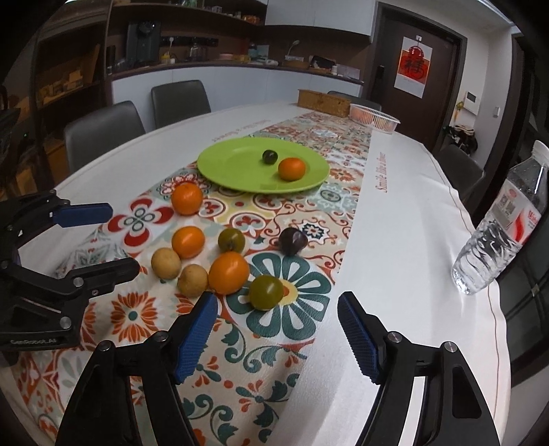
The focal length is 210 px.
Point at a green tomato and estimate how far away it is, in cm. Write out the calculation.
Location: (266, 291)
Edge pixels: (250, 304), (279, 280)
Apparent span = sqrt((279 - 250)**2 + (304 - 280)**2) = 38 px
Physical span ~ 3.0 cm
Depth = focal length * physical span / apparent span = 210 * 3.0 / 38 = 16.6 cm
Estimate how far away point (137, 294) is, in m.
0.158
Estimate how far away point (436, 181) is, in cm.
46.7
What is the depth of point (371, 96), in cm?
175.0
